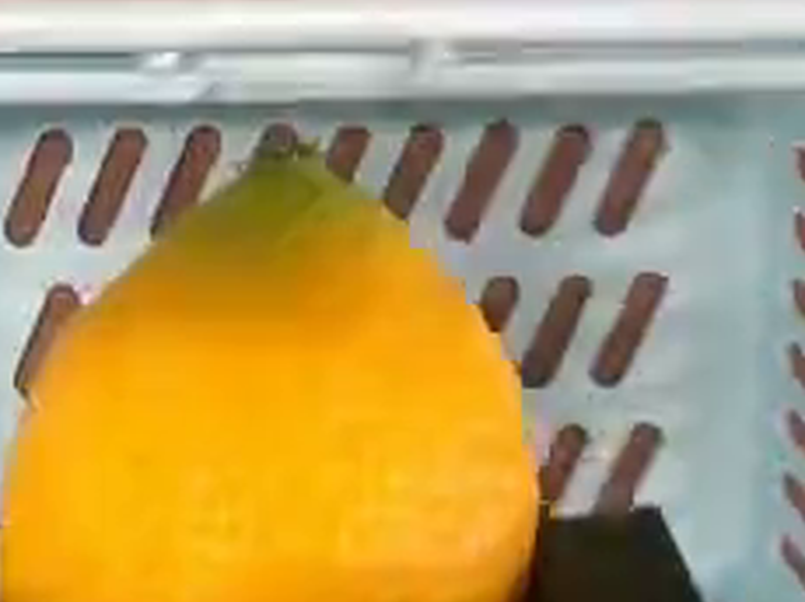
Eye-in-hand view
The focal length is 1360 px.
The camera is 39.3 cm above the table.
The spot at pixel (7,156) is 0.0 cm above the table.
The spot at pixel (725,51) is 17.7 cm above the table.
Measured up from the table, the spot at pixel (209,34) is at 17.5 cm.
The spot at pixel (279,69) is 17.0 cm above the table.
